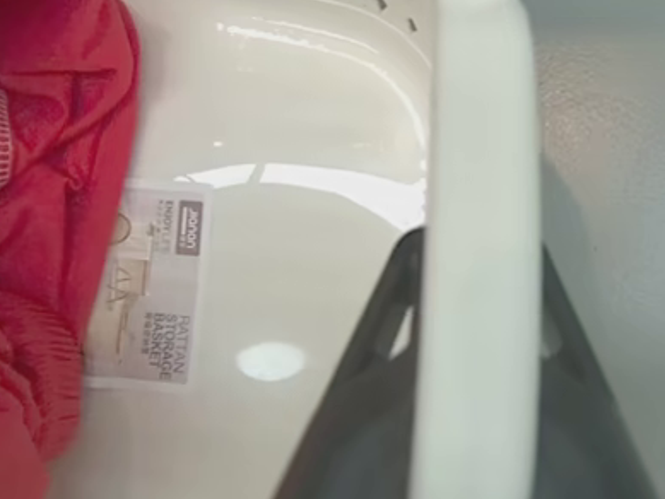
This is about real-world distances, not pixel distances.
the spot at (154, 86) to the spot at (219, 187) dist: 1.2 inches.
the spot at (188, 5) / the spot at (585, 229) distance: 4.6 inches.
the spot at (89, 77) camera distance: 8.8 inches.
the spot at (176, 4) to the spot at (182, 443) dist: 4.4 inches.
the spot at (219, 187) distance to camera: 9.0 inches.
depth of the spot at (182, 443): 8.9 inches.
